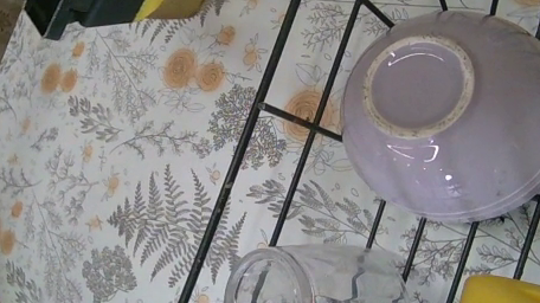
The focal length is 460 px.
**Tapping the glossy lavender bowl seen at column 457, row 114 on its left edge sends it which way, toward the centre or away from the centre of the image?**
away from the centre

**Turn this picture through a half turn: is the glossy lavender bowl seen at column 457, row 114 then on the right or left of it?**
left

